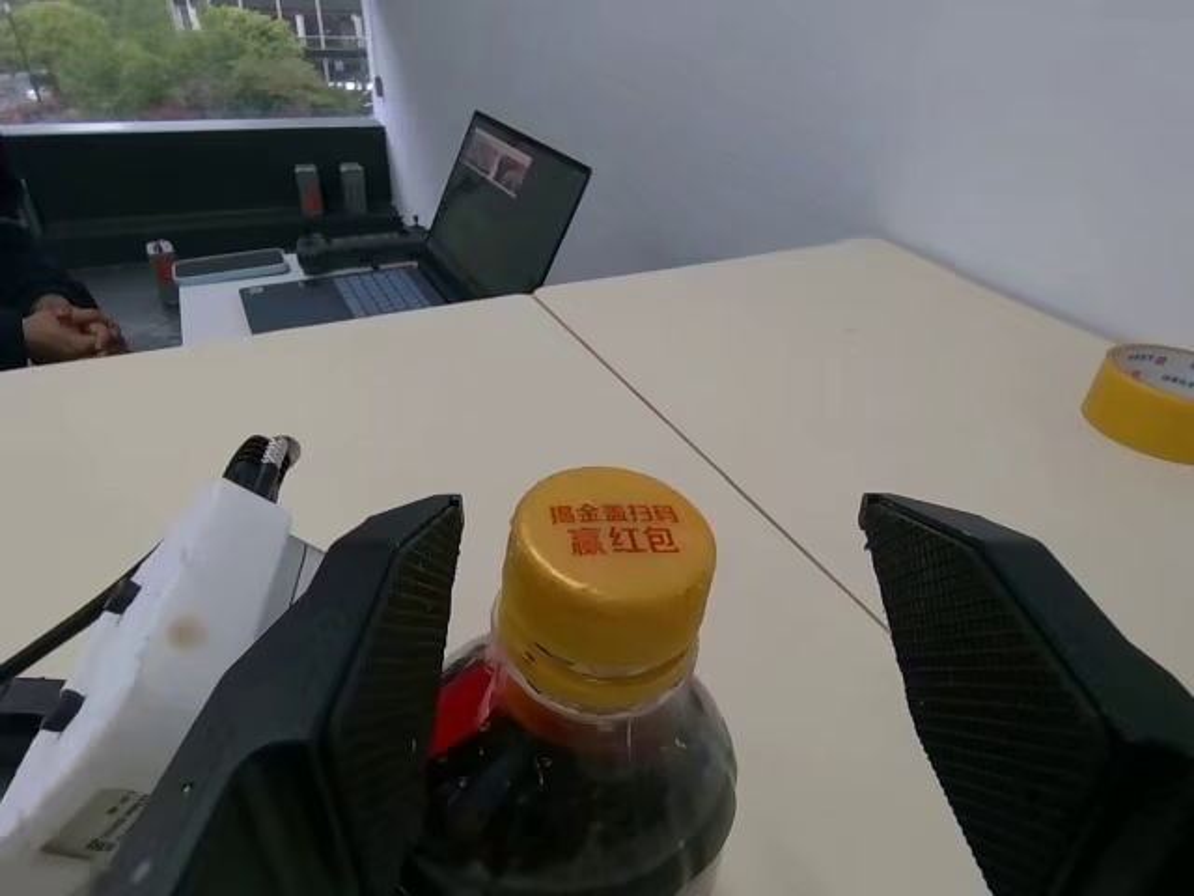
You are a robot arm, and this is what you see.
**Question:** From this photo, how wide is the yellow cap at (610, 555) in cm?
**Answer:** 2.6

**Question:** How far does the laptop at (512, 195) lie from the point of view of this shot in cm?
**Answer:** 89.5

